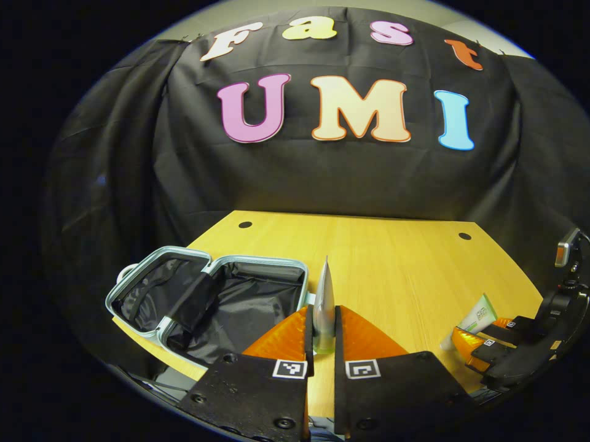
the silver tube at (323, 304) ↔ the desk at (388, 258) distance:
0.435 meters
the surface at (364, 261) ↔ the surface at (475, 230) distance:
0.517 meters
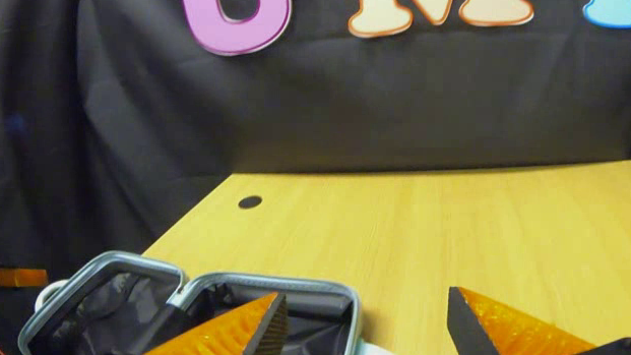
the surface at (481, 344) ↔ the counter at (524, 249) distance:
0.412 meters
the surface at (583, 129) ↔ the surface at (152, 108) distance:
1.043 meters
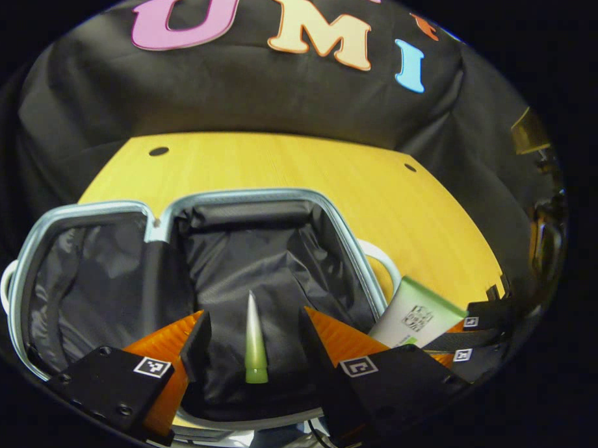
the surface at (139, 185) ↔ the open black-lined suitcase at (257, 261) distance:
0.310 meters
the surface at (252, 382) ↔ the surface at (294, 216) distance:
0.238 meters
